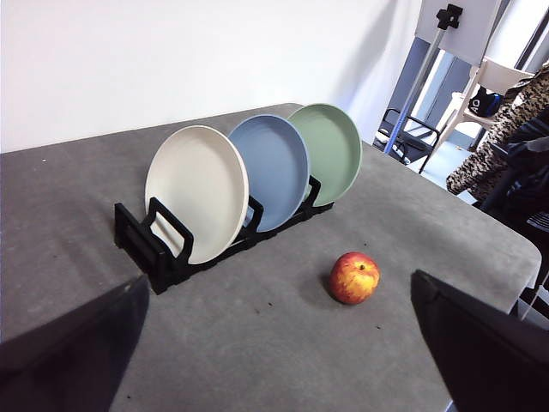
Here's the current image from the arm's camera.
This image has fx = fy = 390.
In this image, is the black plate rack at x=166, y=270 less than 90 cm from the tips of the fingers?
a. No b. Yes
b
